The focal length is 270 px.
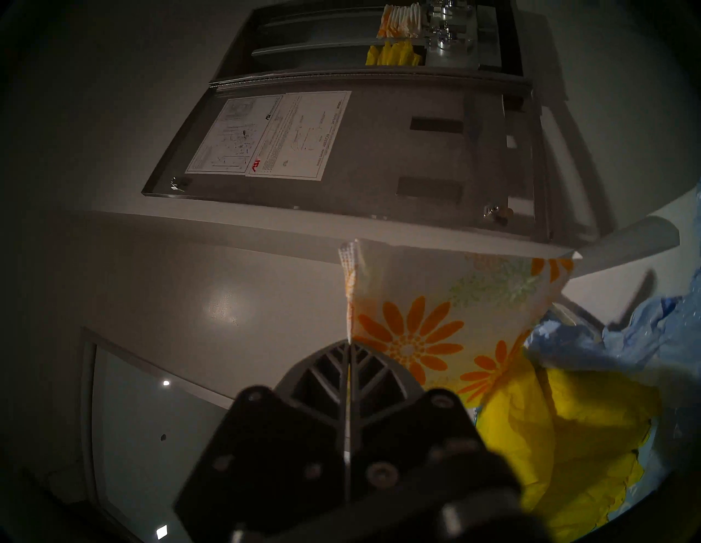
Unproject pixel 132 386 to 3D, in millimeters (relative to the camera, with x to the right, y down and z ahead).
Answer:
(-1397, 730, 1471)

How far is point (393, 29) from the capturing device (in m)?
0.463

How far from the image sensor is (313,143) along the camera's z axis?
422 mm

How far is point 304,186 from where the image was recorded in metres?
0.393

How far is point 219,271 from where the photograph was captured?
82.2 centimetres

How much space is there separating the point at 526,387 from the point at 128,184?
867mm

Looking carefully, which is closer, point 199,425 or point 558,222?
point 558,222

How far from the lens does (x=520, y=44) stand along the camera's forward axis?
0.393m

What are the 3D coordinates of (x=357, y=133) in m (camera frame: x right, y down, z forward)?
(0.012, -0.223, 0.414)

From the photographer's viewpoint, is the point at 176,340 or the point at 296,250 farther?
the point at 176,340

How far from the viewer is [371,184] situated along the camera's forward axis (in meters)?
0.375

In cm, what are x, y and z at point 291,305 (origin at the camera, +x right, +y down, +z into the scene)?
(-16.4, 9.4, 75.0)

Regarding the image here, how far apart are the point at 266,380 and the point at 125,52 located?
1.381 metres

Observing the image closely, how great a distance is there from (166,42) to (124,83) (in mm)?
209

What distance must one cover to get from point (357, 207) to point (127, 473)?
264.9cm

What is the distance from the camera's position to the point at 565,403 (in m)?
0.119

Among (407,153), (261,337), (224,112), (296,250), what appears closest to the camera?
(407,153)

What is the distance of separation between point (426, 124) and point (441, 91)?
0.088m

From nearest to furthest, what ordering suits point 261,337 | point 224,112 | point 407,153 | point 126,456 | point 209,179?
1. point 407,153
2. point 209,179
3. point 224,112
4. point 261,337
5. point 126,456

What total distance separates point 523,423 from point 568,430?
0.026 meters

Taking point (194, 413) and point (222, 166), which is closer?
point (222, 166)

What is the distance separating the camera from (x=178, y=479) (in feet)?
5.407

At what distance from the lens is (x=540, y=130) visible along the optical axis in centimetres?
35.8
